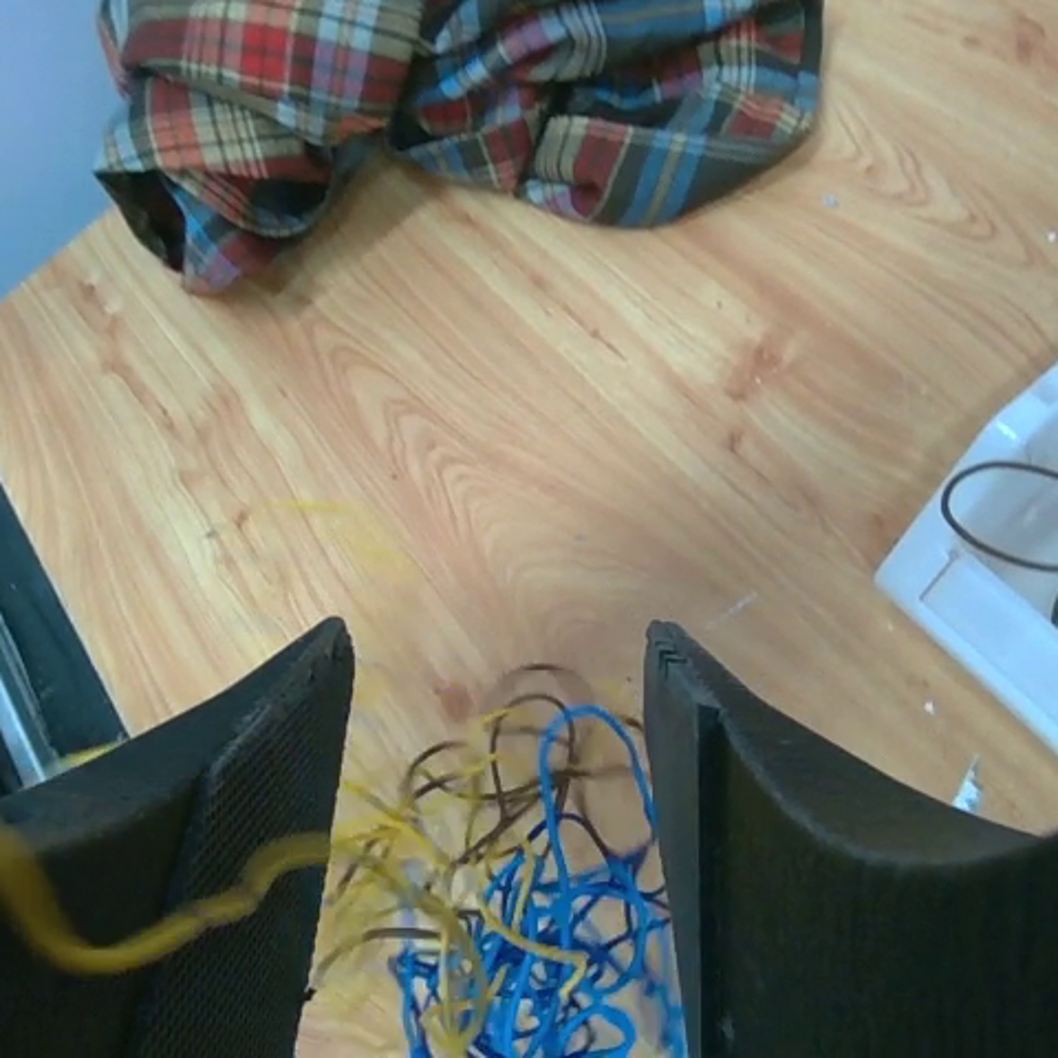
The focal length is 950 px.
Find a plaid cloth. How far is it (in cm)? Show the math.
Location: (613, 109)
Edge pixels: (106, 146), (794, 146)
Size in the image = 794 − 106 = 688 px
True size ≈ 27.9 cm
Depth = focal length × true size ÷ size in the image = 950 × 27.9 ÷ 688 = 38.5 cm
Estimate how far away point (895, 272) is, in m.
0.363
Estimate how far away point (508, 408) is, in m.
0.389
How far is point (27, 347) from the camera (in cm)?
48.4
